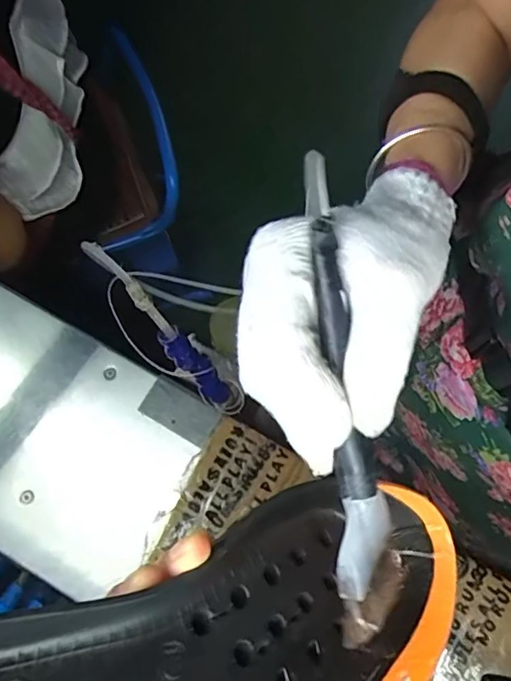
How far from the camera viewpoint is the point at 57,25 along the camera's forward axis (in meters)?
0.667

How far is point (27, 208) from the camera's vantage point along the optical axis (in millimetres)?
690

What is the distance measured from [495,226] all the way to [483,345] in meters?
0.114

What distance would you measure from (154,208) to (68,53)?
0.310 meters

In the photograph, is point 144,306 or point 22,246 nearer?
point 144,306

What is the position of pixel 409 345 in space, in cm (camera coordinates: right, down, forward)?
(6.2, 0.2, 21.4)

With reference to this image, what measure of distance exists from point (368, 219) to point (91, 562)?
48.4cm

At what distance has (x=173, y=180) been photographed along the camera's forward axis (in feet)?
2.963

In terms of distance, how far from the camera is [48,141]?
0.665m

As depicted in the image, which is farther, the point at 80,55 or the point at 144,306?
the point at 80,55

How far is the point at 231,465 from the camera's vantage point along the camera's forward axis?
1.923 feet

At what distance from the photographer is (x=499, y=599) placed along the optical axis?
0.557 metres

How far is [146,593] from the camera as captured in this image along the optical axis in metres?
0.185

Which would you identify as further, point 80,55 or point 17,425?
point 80,55

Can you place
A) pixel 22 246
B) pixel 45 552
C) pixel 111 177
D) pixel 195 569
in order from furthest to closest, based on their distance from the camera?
pixel 111 177 > pixel 22 246 > pixel 45 552 > pixel 195 569

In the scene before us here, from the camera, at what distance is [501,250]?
260mm

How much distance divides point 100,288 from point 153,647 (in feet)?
2.694

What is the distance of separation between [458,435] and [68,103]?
0.627 metres

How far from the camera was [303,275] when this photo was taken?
0.714ft

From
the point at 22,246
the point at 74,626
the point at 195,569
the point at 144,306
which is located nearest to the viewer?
the point at 74,626

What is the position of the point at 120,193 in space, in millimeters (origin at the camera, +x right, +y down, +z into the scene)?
(-217, -239, 861)

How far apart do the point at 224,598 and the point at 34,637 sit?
0.229 ft

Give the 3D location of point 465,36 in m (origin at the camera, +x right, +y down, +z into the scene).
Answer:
(0.134, -0.195, 0.332)
